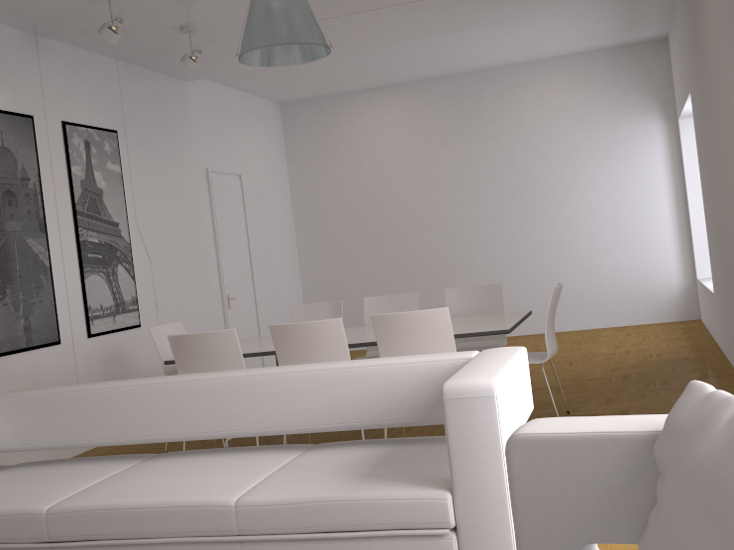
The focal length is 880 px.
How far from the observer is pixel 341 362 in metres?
3.64

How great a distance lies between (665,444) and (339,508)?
135 centimetres

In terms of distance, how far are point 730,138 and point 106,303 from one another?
5.06 metres

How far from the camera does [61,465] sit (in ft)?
12.9

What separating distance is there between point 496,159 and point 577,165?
104 centimetres

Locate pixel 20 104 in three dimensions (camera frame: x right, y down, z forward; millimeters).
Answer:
(-2631, -1295, 6742)

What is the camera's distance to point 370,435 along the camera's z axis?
20.7 ft

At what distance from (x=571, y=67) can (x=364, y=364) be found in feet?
27.7

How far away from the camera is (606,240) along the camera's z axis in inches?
433

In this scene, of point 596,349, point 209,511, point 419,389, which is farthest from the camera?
point 596,349

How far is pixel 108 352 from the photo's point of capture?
24.6ft

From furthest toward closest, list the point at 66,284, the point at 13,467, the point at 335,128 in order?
the point at 335,128
the point at 66,284
the point at 13,467

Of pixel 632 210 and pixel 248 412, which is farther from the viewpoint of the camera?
pixel 632 210

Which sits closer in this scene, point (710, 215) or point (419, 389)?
point (419, 389)

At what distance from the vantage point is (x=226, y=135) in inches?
412

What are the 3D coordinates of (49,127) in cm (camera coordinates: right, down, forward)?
(-252, -117, 704)

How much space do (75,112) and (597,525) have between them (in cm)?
649

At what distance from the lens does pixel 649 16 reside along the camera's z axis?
9.43m

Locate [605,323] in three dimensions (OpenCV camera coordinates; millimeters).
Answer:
(3030, 616, 11060)

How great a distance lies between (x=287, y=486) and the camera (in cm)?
306

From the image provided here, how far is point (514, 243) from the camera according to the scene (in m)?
11.3

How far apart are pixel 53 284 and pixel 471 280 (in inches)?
236

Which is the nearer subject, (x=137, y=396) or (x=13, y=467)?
(x=137, y=396)
